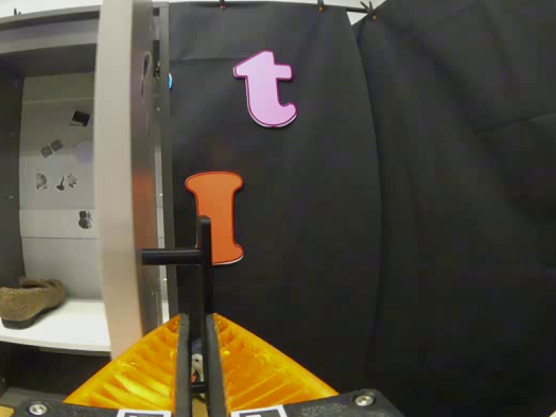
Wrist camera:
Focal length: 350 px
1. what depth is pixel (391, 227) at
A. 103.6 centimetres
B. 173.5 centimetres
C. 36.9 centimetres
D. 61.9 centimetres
A
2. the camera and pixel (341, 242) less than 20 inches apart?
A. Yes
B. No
B
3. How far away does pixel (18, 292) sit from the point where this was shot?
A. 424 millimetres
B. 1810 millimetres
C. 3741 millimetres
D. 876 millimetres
A
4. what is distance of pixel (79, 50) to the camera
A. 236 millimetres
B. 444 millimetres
B
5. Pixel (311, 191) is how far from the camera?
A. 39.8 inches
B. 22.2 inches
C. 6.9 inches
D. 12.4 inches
A
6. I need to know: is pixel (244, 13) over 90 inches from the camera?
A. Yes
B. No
B
